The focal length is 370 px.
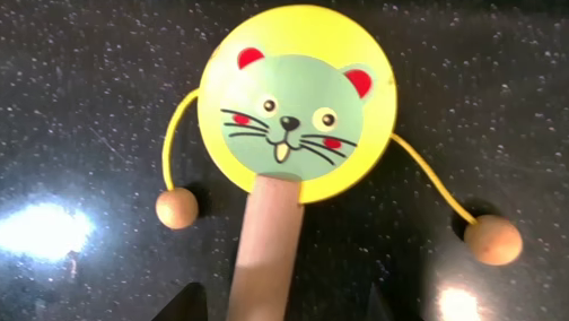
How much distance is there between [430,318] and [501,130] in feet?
0.167

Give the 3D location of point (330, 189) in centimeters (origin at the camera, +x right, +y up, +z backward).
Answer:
(1.1, -0.7, -8.8)

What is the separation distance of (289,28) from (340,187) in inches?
1.51

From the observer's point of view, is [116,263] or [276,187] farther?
[116,263]

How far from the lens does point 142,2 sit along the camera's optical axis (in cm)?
10.6

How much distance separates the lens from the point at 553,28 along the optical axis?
0.298ft

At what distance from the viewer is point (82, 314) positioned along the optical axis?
116 mm

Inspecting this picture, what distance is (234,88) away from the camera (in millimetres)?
89

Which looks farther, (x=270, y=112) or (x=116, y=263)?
(x=116, y=263)

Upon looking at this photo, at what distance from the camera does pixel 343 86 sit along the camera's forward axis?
85 mm

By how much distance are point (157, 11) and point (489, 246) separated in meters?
0.106

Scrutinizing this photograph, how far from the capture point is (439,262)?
0.318ft

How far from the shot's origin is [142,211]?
0.110 meters

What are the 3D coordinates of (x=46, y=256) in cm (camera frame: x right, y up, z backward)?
(-7.9, -3.2, -11.6)

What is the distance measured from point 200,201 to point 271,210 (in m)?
0.029

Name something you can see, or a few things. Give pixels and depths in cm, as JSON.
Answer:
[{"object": "rattle drum", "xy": [292, 106], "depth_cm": 8.7}, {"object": "beads", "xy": [492, 241], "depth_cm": 8.6}]

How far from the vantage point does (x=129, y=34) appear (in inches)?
4.23
